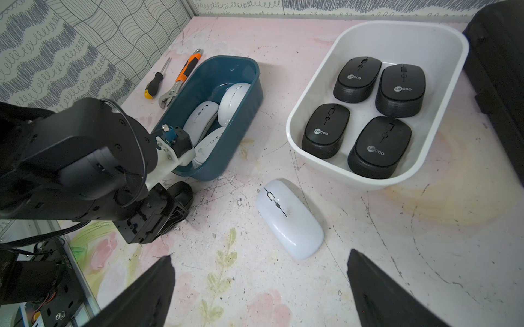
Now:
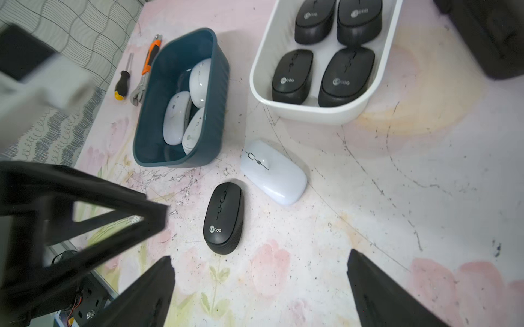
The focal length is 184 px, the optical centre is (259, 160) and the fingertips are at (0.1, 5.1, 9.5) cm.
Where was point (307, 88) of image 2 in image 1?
[338, 144]
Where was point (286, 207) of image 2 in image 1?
[296, 259]
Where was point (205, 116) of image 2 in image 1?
[222, 136]
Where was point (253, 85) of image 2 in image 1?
[289, 128]
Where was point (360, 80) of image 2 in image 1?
[395, 154]
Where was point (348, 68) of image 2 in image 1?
[384, 138]
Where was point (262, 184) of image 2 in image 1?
[276, 228]
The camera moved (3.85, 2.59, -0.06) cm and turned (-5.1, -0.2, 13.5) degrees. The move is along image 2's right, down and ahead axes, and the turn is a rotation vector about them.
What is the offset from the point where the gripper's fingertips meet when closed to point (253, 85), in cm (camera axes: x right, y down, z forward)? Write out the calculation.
Match in image 1: (289, 128)
Lens distortion: small
Corrected for the turn = (289, 128) rotated by (5.1, 0.2, -13.5) degrees = (280, 105)
Parallax in x = 280 - 253 = 27 px
Pixels from centre = 280 - 259 = 21 px
Depth = (focal length * move right - pixels from centre * move ahead) / parallax = (184 * 3.85 - 21 * (-0.06)) / 27 = (708.4 - (-1.26)) / 27 = 709.66 / 27 = 26.3 cm
Right of the camera ~ -0.8 cm
Down from the camera ~ -9.9 cm
Offset = (right, down, depth) - fingertips = (-0.8, -9.9, 26.3) - (0.1, 5.1, 9.5) = (-0.9, -15.0, 16.8) cm
Between the fingers? no
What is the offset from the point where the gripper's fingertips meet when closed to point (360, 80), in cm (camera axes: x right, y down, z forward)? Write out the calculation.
Match in image 1: (395, 154)
Lens distortion: small
Corrected for the turn = (395, 154) rotated by (5.1, 0.2, -13.5) degrees = (391, 105)
Parallax in x = 391 - 360 = 31 px
Pixels from centre = 391 - 259 = 132 px
Depth = (focal length * move right - pixels from centre * move ahead) / parallax = (184 * 3.85 - 132 * (-0.06)) / 31 = (708.4 - (-7.92)) / 31 = 716.32 / 31 = 23.1 cm
Right of the camera ~ 12.8 cm
Down from the camera ~ -9.4 cm
Offset = (right, down, depth) - fingertips = (12.8, -9.4, 23.1) - (0.1, 5.1, 9.5) = (12.7, -14.5, 13.6) cm
Between the fingers? no
